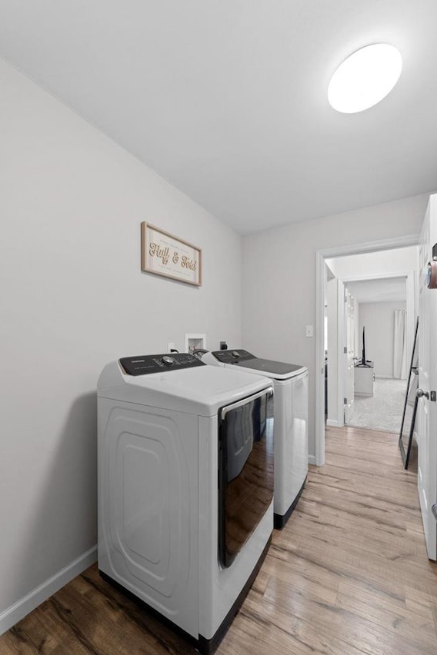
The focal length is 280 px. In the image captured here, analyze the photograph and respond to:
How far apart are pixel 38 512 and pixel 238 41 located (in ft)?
7.19

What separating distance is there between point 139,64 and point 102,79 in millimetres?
204

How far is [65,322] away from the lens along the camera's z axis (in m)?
1.43

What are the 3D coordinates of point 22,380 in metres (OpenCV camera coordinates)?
(-0.86, 0.24, 1.25)

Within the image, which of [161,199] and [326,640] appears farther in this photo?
[161,199]

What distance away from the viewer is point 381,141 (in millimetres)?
1679

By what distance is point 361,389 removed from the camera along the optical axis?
19.6ft

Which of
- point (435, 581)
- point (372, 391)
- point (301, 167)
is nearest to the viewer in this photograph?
point (435, 581)

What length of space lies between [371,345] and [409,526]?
799 centimetres

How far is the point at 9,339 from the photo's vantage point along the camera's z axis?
121 centimetres

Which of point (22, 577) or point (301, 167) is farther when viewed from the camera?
point (301, 167)

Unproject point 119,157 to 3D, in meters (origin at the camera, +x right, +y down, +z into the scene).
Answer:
(-0.59, -1.03, 1.76)

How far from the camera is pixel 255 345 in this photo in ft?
10.0

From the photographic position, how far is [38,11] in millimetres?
1079

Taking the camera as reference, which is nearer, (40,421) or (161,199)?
(40,421)

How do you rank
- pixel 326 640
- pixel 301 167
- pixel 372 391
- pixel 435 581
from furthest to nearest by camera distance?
pixel 372 391 → pixel 301 167 → pixel 435 581 → pixel 326 640

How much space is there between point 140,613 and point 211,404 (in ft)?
3.48

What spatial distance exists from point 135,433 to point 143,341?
79 centimetres

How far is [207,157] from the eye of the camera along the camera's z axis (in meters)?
1.89

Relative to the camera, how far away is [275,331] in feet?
9.62

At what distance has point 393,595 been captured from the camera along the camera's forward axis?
4.05 ft

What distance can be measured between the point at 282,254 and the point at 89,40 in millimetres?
2158

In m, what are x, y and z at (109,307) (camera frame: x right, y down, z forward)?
(-0.63, -0.11, 1.66)
